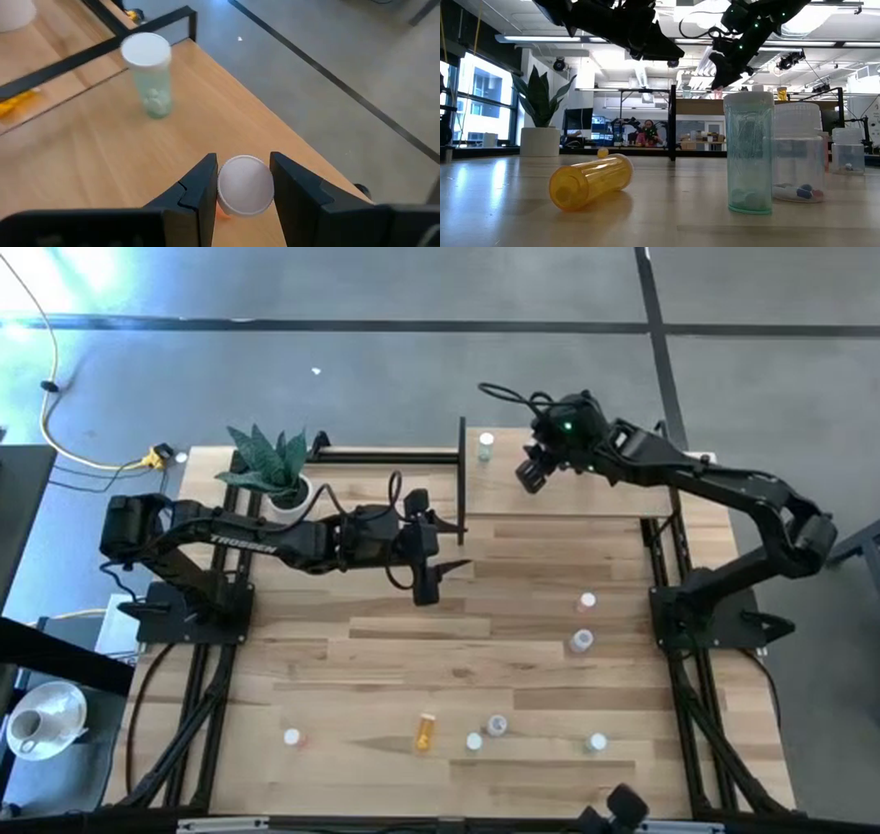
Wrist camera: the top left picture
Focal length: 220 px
Q1. What is the true 3D distance from the standing teal bottle at [152, 75] to the pale shelf at [103, 143]? Answer in a sentence.
A1. The pale shelf at [103, 143] lies at a distance from the standing teal bottle at [152, 75] of about 68 mm.

Q2. Not the length, the width: how wide is the white-capped bottle at [242, 185]? Answer in a sentence.
A2. Width-wise, the white-capped bottle at [242, 185] comes in at 23 mm.

Q3. Which of the pale shelf at [103, 143] and the standing teal bottle at [152, 75] is at the front, depth-wise? Answer in a sentence.
A3. Looking at the pale shelf at [103, 143] and the standing teal bottle at [152, 75], what sits nearer the lens is the standing teal bottle.

